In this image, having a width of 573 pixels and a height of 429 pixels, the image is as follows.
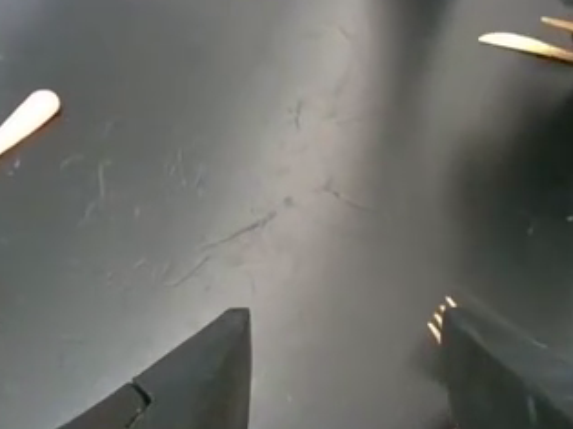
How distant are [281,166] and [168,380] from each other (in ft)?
0.929

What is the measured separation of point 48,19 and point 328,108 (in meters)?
0.208

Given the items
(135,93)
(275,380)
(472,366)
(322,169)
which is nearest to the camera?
(472,366)

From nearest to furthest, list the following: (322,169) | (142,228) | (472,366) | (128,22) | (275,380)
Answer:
1. (472,366)
2. (275,380)
3. (142,228)
4. (322,169)
5. (128,22)

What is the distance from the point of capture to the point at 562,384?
72 mm

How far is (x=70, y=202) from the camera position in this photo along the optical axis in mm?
334

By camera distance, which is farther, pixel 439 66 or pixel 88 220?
pixel 439 66

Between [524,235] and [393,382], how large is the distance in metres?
0.118

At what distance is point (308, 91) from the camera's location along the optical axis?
0.386 metres

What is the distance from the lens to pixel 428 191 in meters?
0.345

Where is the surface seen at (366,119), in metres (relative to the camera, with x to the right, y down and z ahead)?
(0.051, -0.060, 0.375)

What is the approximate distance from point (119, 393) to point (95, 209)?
0.904ft

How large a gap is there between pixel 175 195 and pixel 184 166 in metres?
0.021

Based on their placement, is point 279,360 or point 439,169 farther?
point 439,169

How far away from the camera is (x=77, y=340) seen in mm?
289

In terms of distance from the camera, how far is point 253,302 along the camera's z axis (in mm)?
304

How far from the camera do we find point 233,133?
0.364 metres

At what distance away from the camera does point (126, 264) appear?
31.4 cm

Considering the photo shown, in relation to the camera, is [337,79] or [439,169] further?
[337,79]

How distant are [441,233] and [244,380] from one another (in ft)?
0.834

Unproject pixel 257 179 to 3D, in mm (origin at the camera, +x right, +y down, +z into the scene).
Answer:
(-17, -21, 347)

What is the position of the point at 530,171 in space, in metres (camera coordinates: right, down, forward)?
(0.148, -0.026, 0.356)

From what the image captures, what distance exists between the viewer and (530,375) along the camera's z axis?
7.6 centimetres
